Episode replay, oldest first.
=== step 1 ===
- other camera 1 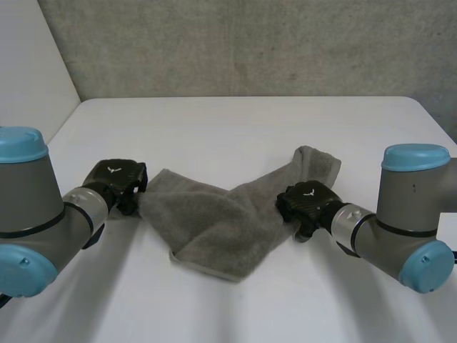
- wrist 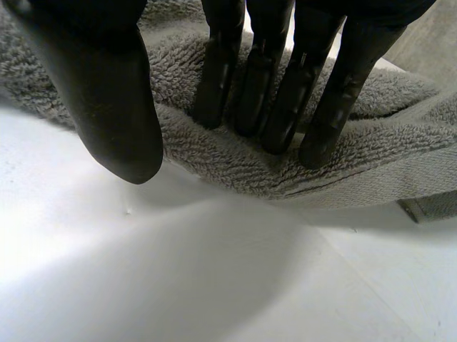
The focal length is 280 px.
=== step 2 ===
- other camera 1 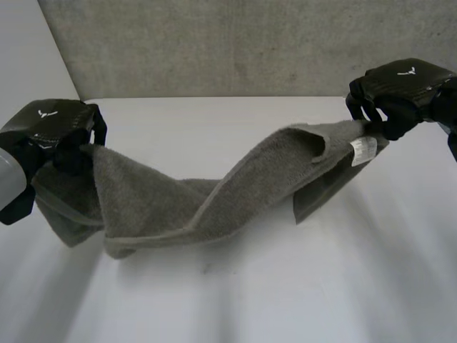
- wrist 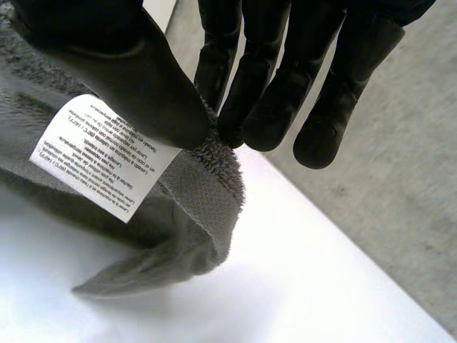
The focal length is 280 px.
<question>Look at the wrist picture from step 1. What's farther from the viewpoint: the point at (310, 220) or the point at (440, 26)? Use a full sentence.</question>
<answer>For the point at (310, 220) versus the point at (440, 26), the deeper object is the point at (440, 26).</answer>
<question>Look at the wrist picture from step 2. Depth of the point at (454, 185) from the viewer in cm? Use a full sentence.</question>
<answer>The picture puts the point at (454, 185) at a depth of 53 centimeters.</answer>
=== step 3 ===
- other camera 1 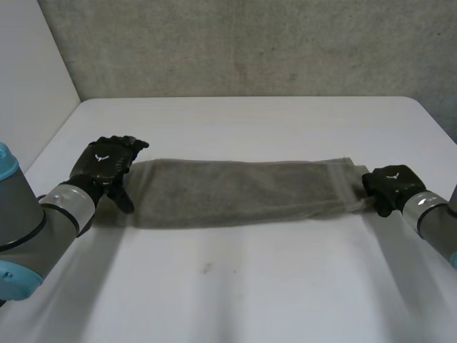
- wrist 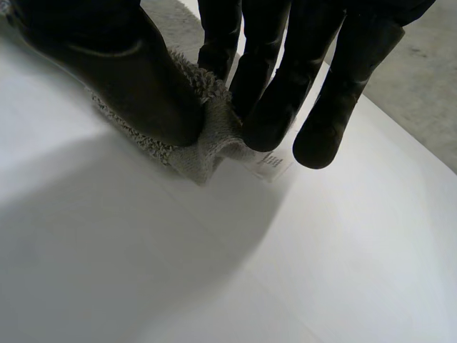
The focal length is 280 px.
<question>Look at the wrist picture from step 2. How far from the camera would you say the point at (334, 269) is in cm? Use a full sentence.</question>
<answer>Along the camera's viewing axis, the point at (334, 269) is 54 centimeters out.</answer>
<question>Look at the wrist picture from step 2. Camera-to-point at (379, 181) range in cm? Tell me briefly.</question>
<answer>The scene depth at the point at (379, 181) is 61 centimeters.</answer>
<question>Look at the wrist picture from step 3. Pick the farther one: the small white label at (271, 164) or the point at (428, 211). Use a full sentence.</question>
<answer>As for the small white label at (271, 164) and the point at (428, 211), the farther away is the point at (428, 211).</answer>
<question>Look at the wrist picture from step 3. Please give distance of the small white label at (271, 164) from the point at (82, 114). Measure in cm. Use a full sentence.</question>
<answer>The small white label at (271, 164) and the point at (82, 114) are 12 centimeters apart.</answer>
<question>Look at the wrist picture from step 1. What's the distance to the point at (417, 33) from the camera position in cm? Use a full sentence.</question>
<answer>From the lens, the point at (417, 33) is about 53 centimeters away.</answer>
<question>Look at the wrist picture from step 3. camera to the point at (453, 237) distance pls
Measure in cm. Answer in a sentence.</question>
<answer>The distance between the camera and the point at (453, 237) comes out to 29 centimeters.</answer>
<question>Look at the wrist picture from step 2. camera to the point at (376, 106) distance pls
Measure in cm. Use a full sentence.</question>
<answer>The range from the camera to the point at (376, 106) is 59 centimeters.</answer>
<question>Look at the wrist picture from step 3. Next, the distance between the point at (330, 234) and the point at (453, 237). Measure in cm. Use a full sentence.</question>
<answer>A string stretched from the point at (330, 234) to the point at (453, 237) would measure 21 centimeters.</answer>
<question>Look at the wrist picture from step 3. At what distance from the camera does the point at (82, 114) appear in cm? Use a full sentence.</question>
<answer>The distance from the camera to the point at (82, 114) is 13 centimeters.</answer>
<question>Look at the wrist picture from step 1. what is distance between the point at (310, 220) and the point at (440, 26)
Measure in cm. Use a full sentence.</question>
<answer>From the point at (310, 220) to the point at (440, 26) it is 57 centimeters.</answer>
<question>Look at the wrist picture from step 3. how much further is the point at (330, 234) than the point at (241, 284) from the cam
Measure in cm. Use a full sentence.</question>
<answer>Subtracting the depth of the point at (241, 284) from that of the point at (330, 234) gives 5 centimeters.</answer>
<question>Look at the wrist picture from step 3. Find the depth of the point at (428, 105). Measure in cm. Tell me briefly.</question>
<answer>The scene depth at the point at (428, 105) is 52 centimeters.</answer>
